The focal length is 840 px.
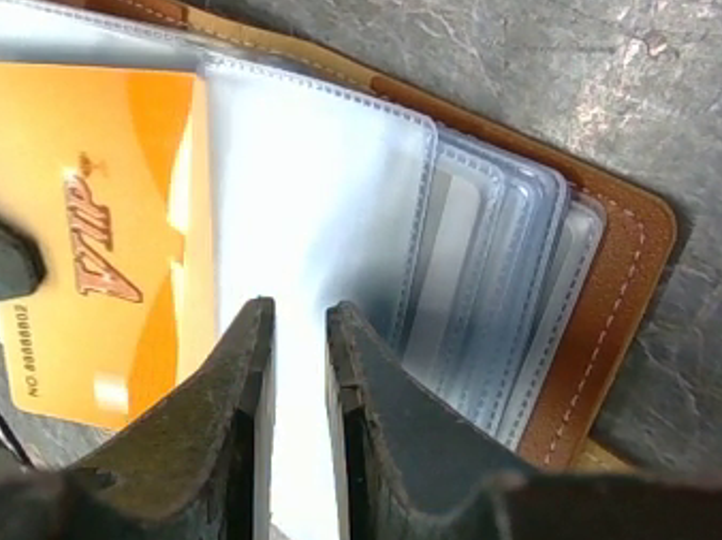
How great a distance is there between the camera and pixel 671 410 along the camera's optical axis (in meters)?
0.132

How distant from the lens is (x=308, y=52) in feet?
0.515

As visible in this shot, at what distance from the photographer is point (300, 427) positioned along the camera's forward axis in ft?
0.552

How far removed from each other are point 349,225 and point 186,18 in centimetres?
5.8

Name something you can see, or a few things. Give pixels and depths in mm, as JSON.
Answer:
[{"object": "pale sleeve page", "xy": [297, 312], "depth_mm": 161}, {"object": "orange-gold VIP card", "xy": [90, 240], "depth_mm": 175}]

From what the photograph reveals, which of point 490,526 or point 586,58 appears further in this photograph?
point 586,58

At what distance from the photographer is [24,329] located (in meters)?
0.189

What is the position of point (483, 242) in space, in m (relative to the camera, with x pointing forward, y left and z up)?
(0.135, -0.019, 0.005)

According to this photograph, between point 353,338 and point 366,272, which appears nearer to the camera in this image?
point 353,338

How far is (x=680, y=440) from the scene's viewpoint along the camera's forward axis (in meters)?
0.132

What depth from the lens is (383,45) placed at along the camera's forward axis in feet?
0.489

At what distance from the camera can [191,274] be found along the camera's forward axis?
17.4cm

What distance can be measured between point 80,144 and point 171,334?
4.5 cm

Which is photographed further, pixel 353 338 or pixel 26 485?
pixel 353 338

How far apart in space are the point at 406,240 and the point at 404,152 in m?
0.015

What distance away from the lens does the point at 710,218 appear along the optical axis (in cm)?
12.1

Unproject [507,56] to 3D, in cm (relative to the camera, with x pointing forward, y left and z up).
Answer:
(13.5, -2.3, 3.5)

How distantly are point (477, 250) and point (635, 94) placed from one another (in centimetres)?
3.4
